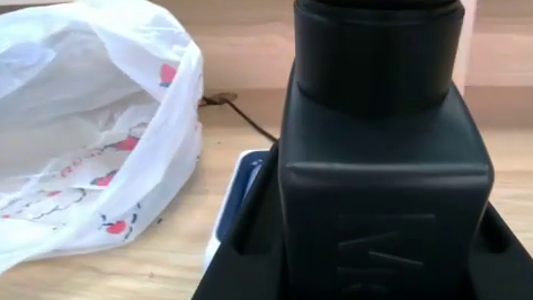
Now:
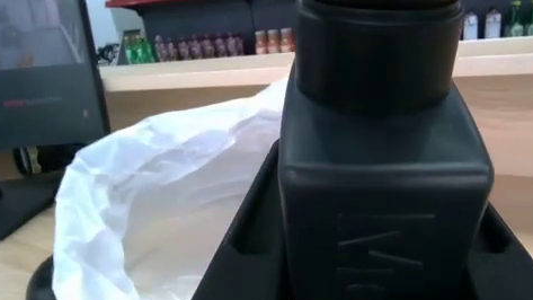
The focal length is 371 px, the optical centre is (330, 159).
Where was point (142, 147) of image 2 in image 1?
out of view
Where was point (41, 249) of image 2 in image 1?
out of view
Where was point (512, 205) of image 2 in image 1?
hidden
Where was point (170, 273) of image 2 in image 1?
[0, 173]
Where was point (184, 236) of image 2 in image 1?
[20, 145]
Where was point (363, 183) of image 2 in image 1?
on the gripper
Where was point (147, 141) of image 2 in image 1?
out of view
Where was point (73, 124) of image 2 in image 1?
out of view
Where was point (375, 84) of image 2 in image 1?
on the gripper
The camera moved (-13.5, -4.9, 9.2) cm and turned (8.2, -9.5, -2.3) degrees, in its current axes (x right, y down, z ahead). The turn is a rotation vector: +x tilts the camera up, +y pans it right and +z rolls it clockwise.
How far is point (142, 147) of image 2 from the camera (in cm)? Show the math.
Same point in image 1: out of view, so can't triangulate
Depth by eye ~ 35.6 cm
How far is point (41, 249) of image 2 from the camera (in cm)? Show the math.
Same point in image 1: out of view, so can't triangulate
Depth by eye ~ 43.8 cm
